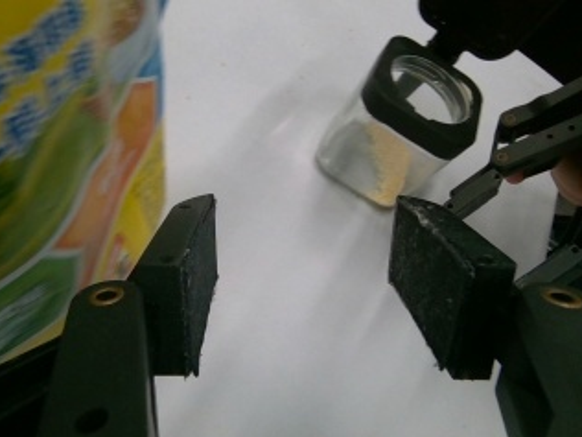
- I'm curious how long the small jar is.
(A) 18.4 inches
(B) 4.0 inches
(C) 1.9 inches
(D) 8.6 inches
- (B)
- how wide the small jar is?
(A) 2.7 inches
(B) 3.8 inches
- (A)
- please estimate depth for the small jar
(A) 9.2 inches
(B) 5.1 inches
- (A)
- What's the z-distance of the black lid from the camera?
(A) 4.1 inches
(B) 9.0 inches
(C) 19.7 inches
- (B)
